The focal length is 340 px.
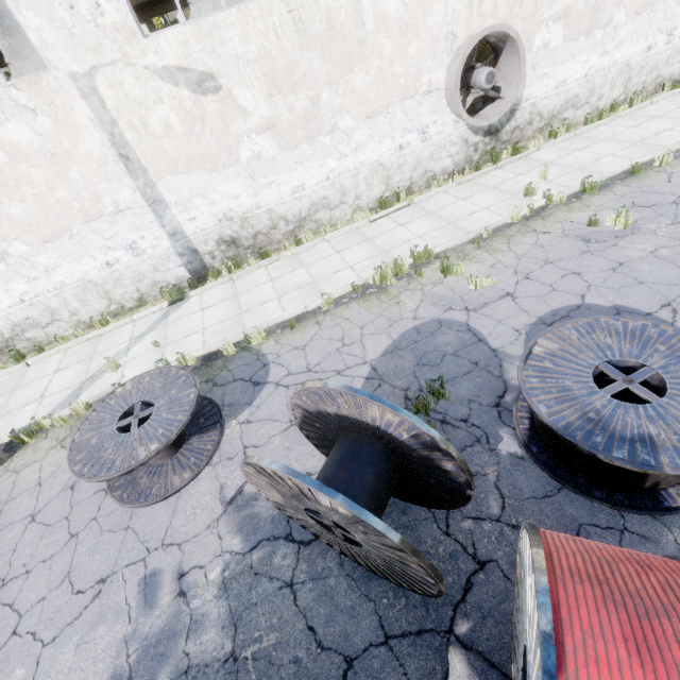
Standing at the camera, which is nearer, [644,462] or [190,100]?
[644,462]

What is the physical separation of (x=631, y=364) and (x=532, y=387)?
3.69 feet

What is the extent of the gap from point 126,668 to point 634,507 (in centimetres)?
563

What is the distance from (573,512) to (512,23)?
12.1 metres

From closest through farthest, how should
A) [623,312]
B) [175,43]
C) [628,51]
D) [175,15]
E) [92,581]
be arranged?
[92,581] < [623,312] < [175,43] < [628,51] < [175,15]

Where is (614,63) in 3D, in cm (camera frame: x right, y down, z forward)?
(882, -888, 1091)

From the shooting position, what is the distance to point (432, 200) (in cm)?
1040

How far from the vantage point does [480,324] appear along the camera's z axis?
603cm

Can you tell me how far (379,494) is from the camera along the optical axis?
10.2 ft

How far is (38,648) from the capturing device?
13.3 feet

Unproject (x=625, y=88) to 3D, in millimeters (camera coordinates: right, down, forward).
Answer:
(9689, -8534, 11547)

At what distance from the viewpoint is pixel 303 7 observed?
7.72 m

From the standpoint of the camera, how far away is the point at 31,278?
8914 mm

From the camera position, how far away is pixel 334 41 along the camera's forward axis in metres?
8.25

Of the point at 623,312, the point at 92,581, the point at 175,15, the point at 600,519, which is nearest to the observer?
the point at 600,519

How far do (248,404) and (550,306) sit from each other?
5.59 m

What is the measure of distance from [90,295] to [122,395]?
5.56 metres

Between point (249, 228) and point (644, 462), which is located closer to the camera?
point (644, 462)

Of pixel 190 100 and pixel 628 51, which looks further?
pixel 628 51

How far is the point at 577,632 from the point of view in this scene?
1.58 meters

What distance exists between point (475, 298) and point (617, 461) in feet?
13.0

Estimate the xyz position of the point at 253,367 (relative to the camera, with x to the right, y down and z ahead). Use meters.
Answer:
(-1.74, 0.54, 6.82)

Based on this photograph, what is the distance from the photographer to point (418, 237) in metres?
8.94
